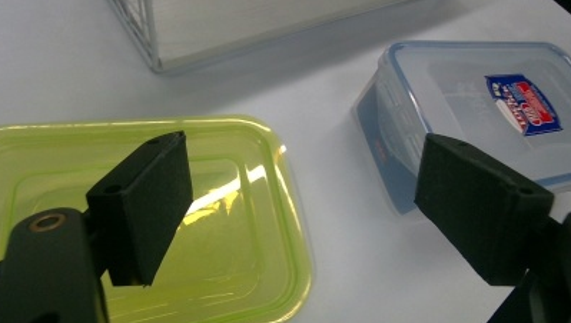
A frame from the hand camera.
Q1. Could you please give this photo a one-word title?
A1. Containers

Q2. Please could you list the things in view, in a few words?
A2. Yellow-green lid or tray, clear lidded container, partly visible clear item, black gripper fingers

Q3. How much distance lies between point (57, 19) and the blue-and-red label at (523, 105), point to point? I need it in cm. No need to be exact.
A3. 35

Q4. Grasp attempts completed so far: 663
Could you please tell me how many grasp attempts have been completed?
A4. 663 grasp attempts

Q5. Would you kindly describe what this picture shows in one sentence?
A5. Two dark gripper fingers reach over a pale surface holding a translucent yellow-green lid or tray, a clear lidded container with a blue-and-red label, and part of another clear item at the top.

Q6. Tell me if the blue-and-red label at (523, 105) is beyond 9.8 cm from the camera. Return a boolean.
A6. True

